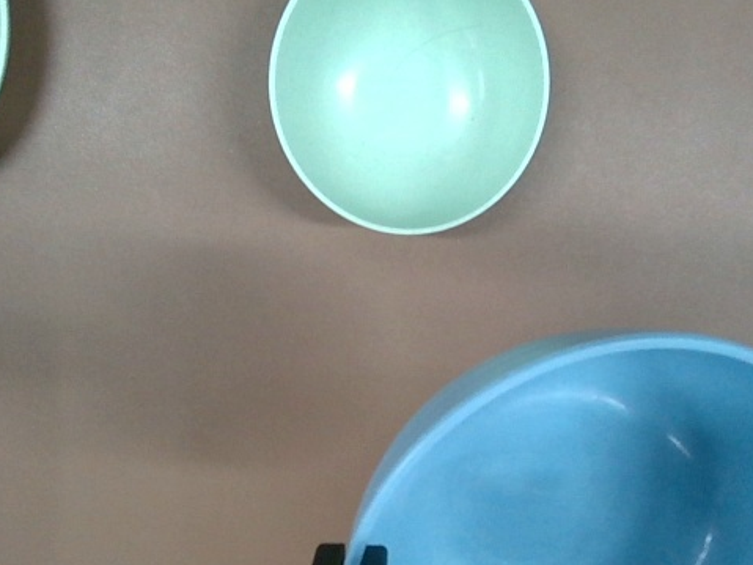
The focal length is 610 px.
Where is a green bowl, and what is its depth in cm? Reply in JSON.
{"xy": [409, 93], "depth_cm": 33.2}
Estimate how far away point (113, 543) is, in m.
0.415
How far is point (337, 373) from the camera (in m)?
0.390
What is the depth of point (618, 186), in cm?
36.7
